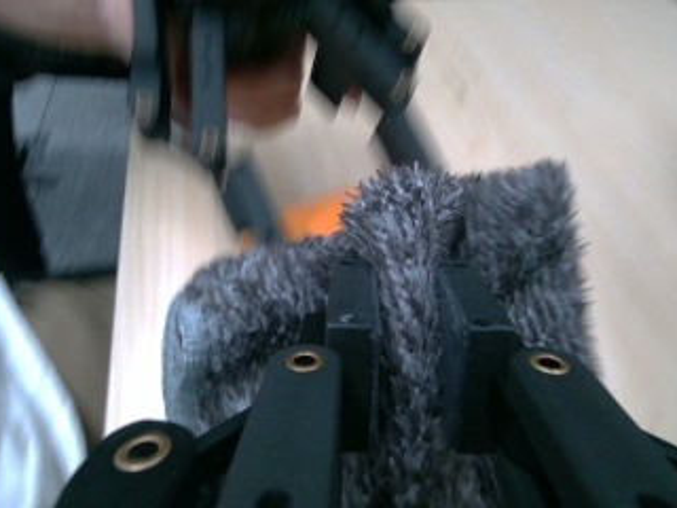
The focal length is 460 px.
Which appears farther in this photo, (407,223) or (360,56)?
(360,56)

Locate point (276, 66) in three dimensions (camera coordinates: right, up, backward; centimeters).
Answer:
(-2.7, 8.2, -20.1)

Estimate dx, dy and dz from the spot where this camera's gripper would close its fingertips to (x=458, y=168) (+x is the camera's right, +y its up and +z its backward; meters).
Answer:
(0.072, 0.067, -0.211)

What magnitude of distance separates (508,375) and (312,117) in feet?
1.03

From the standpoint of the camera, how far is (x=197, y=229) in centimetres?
28.1

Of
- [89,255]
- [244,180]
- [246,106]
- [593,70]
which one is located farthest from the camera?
[89,255]

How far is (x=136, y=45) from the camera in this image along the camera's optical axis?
0.14 m

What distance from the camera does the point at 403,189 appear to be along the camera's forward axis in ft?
0.29

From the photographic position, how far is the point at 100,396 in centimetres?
30.0

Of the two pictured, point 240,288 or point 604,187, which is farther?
point 604,187

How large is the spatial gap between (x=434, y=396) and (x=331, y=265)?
31mm

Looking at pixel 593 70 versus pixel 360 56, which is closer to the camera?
pixel 360 56

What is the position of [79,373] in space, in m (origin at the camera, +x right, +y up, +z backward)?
(-0.168, -0.078, -0.303)

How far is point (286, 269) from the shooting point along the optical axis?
0.09 m

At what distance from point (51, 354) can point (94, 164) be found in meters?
1.14

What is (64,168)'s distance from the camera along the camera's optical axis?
126.9 centimetres

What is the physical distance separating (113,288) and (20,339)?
0.247 feet

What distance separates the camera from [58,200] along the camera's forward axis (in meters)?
1.20

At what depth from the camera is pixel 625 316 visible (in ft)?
0.81

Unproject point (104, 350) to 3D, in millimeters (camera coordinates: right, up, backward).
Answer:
(-157, -65, -314)

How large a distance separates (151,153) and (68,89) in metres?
1.45

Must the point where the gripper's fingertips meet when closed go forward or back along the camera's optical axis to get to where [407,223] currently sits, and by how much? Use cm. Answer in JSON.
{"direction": "back", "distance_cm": 2.5}

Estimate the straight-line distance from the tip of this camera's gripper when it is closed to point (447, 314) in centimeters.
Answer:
3.4

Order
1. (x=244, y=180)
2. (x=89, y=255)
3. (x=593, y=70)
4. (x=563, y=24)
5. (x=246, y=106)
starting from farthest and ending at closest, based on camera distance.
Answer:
1. (x=89, y=255)
2. (x=563, y=24)
3. (x=593, y=70)
4. (x=246, y=106)
5. (x=244, y=180)

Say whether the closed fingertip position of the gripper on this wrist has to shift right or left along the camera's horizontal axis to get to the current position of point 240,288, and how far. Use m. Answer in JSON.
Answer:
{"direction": "left", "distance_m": 0.031}

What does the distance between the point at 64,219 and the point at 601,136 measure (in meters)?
1.20

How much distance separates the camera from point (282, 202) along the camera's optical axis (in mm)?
297
